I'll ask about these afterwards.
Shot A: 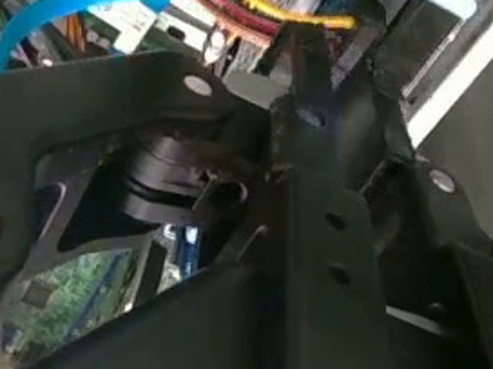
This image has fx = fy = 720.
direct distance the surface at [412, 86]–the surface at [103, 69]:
3 in
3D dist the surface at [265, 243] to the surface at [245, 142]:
1 in
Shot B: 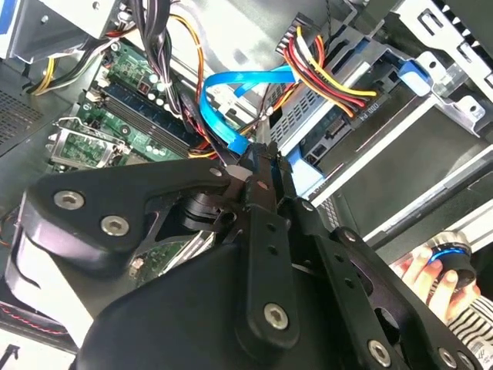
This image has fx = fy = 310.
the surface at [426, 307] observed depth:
4 in
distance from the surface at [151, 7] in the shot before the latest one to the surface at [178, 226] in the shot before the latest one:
7 in
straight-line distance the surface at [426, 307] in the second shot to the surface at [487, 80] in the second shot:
4 in
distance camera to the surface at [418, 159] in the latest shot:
9 in
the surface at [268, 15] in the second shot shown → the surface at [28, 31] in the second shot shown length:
8 in
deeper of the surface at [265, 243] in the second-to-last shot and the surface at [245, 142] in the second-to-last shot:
the surface at [245, 142] in the second-to-last shot
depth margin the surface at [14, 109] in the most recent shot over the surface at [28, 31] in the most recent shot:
5 in
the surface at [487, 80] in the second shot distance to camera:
6 in
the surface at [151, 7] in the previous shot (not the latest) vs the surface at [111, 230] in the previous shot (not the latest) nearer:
the surface at [111, 230] in the previous shot (not the latest)
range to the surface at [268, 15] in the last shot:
11 in
